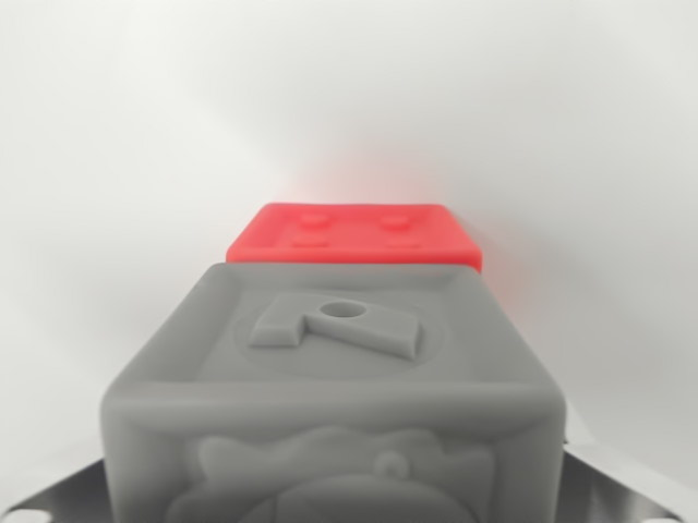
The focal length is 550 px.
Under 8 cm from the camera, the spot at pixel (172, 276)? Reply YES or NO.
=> NO.
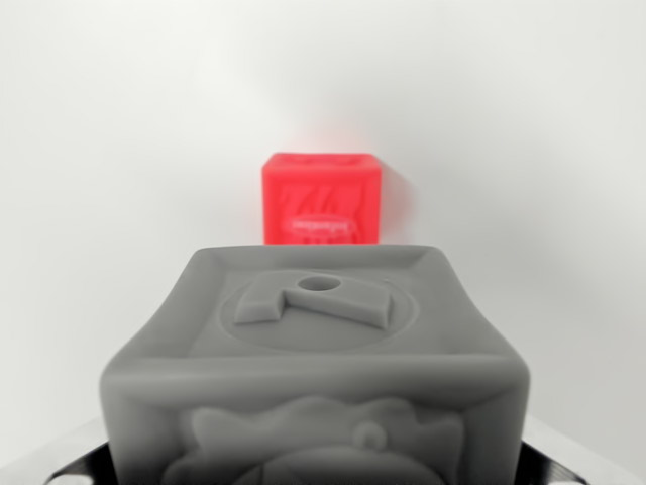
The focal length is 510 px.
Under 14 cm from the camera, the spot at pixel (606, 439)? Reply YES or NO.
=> NO.
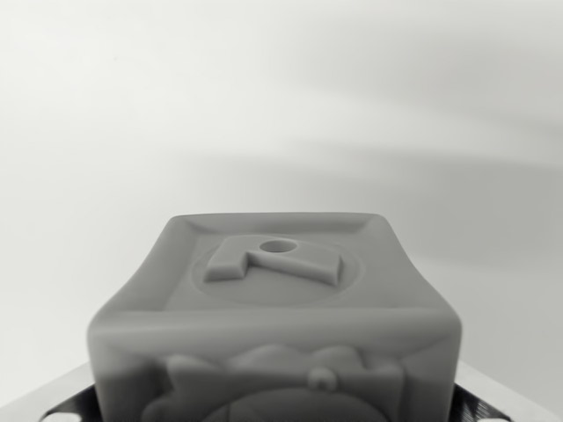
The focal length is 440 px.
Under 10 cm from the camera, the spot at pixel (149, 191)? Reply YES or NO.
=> NO.
